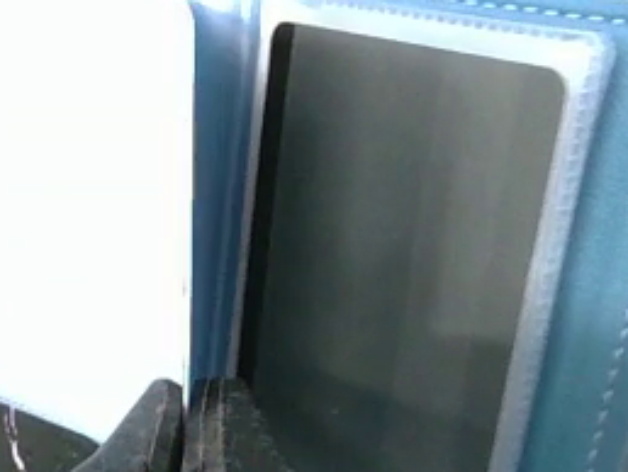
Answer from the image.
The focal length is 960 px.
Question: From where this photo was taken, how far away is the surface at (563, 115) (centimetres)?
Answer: The depth is 12.9 centimetres.

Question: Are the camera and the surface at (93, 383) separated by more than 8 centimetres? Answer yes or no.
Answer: Yes.

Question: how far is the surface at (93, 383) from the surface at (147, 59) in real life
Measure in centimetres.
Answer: Roughly 6.6 centimetres in a straight line.

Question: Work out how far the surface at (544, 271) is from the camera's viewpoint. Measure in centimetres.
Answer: It's roughly 13.5 centimetres from the lens.

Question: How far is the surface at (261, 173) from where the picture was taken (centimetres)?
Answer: 16.2 centimetres or so.

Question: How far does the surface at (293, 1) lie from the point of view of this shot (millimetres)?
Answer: Maybe 155 millimetres.

